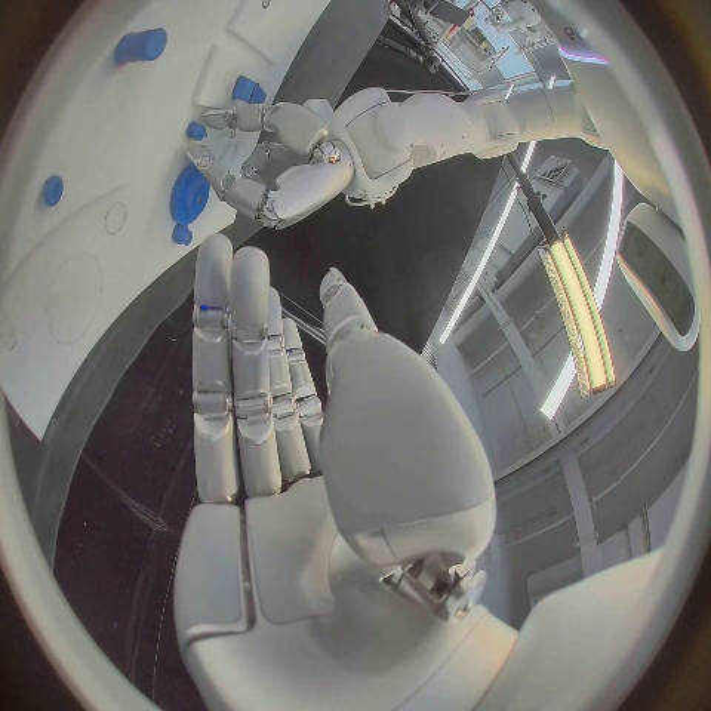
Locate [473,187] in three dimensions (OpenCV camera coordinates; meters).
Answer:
(0.894, -0.963, 1.073)

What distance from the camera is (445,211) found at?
3.660ft

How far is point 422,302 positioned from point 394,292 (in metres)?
0.230

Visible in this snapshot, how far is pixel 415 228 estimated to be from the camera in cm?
113.7

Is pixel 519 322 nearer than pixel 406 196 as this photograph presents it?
No

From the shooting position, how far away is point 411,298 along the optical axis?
1.309m

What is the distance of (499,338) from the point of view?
2451 mm

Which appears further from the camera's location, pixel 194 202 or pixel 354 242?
pixel 354 242

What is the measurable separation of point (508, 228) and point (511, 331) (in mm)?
1634

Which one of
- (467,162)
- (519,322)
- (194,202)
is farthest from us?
(519,322)

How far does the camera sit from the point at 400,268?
122.3cm

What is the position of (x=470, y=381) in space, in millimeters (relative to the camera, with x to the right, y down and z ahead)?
(1798, 314, 2620)

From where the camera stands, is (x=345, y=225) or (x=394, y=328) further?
(x=394, y=328)

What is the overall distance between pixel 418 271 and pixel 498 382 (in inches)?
83.91

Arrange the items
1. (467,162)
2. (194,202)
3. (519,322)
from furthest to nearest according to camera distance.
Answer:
(519,322)
(467,162)
(194,202)

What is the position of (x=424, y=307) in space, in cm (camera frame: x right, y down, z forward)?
(54.1, -27.2, 135.0)

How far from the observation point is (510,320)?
75.85 inches

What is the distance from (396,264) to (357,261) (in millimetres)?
253

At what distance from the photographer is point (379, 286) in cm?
124.7

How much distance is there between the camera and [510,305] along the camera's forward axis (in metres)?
2.351

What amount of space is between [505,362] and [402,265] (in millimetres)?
2259

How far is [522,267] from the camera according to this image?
2.265m

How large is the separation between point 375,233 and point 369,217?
0.287 feet
